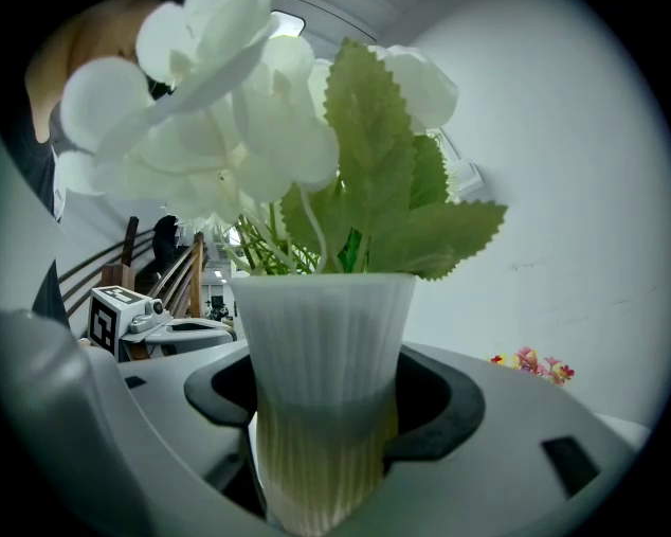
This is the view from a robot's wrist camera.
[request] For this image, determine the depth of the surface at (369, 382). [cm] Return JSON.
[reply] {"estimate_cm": 7.0}
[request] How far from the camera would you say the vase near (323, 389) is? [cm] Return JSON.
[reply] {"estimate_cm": 6.5}
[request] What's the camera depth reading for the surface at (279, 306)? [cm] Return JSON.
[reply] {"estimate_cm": 6.2}
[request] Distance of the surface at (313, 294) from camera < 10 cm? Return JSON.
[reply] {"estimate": true}
